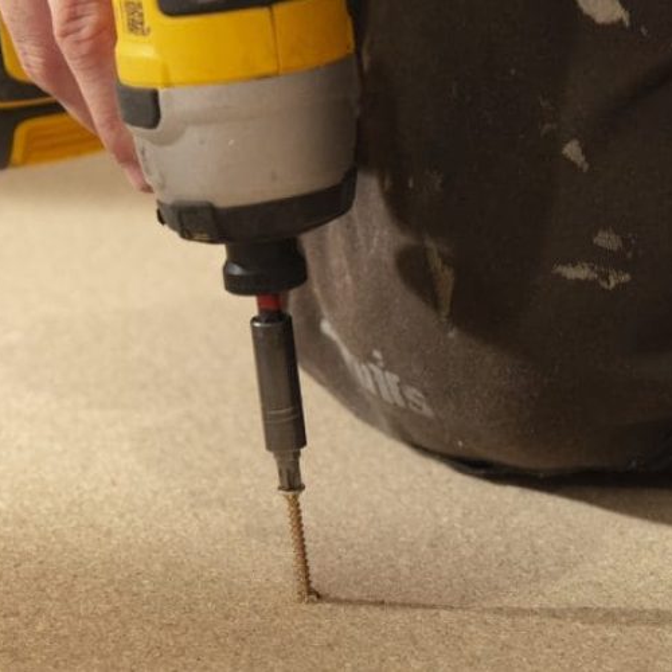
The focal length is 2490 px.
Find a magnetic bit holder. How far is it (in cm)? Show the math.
Location: (280, 394)
Opposite edges: (269, 309), (292, 492)
Span in pixels = sqrt((292 - 269)**2 + (492 - 309)**2) = 184 px
Real span ~ 5.2 cm
Distance from the camera = focal length * real span / span in pixels = 2490 * 5.2 / 184 = 70.4 cm
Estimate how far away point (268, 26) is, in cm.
64.6
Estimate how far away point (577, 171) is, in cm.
72.1
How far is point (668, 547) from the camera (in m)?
0.764
